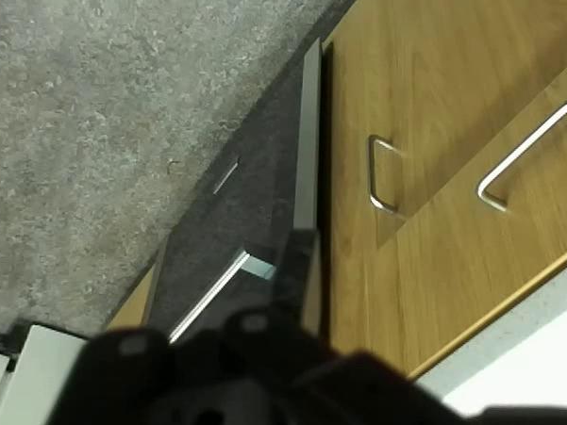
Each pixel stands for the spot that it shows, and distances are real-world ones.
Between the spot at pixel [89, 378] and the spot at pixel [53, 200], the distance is 152.4 cm.
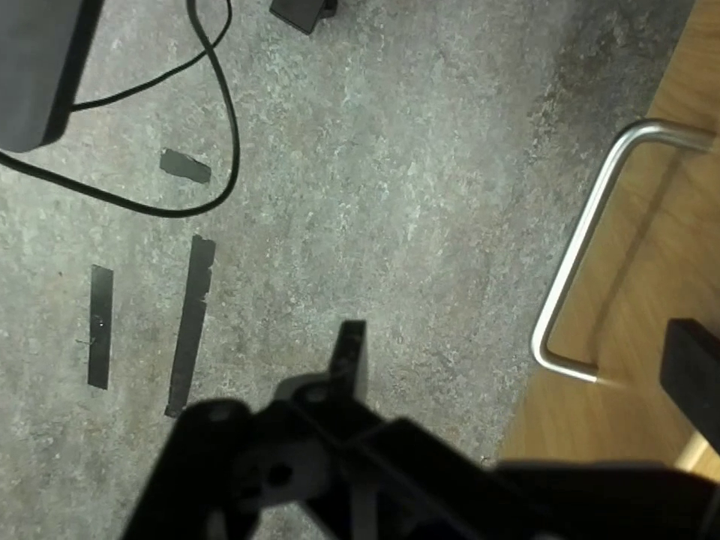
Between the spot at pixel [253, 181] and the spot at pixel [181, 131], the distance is 15.8 cm.
